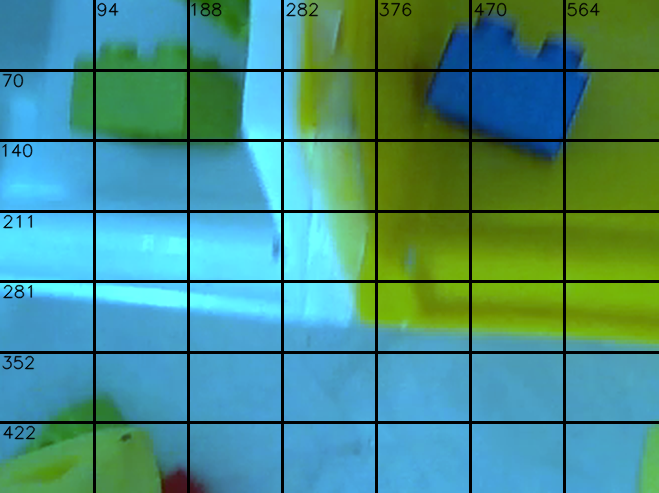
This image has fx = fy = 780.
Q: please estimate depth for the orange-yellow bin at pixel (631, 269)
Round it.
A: Around 0.15 m
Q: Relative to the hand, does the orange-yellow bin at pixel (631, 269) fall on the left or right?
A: Right
